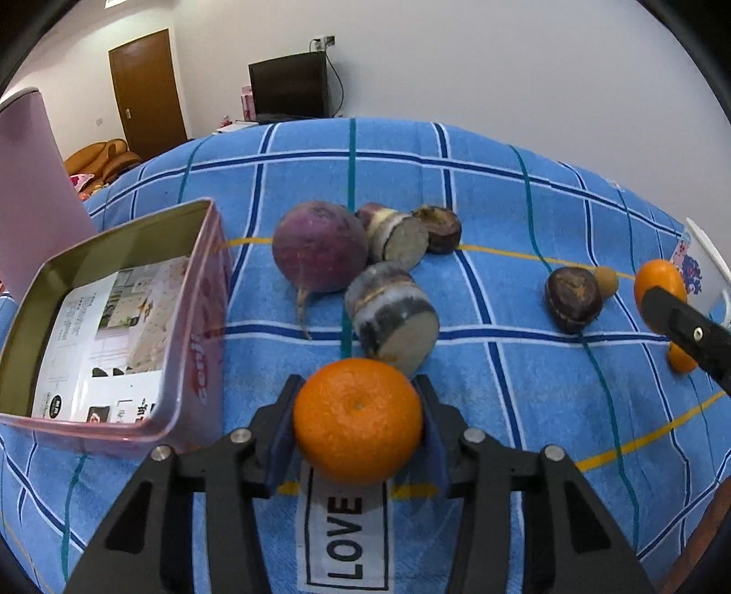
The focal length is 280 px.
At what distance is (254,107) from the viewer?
1.642m

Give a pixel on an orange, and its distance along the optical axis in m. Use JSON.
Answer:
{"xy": [357, 425], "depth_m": 0.082}

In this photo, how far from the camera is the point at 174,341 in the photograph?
0.294 feet

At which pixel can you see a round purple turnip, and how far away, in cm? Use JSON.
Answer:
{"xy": [320, 247], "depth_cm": 13.2}

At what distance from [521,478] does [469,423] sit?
52 millimetres

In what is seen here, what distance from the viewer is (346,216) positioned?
139 mm

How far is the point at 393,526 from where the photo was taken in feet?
0.279

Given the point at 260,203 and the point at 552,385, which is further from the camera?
the point at 260,203

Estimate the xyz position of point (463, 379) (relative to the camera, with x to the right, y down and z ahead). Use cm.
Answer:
(5.2, 3.3, 12.8)

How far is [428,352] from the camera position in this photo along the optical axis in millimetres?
132

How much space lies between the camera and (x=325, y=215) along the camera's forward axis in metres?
0.132

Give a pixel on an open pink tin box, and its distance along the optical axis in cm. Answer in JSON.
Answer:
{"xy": [201, 320], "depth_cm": 11.7}

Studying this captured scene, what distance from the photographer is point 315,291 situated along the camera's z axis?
0.148 m

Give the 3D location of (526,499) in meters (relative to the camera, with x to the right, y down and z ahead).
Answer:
(0.053, 0.059, 0.061)

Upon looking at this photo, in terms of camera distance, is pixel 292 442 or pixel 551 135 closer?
pixel 292 442

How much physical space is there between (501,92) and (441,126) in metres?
1.047

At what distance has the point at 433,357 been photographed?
0.138m

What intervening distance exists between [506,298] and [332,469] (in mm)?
145

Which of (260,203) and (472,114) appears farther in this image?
(472,114)

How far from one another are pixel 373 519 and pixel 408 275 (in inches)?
4.25
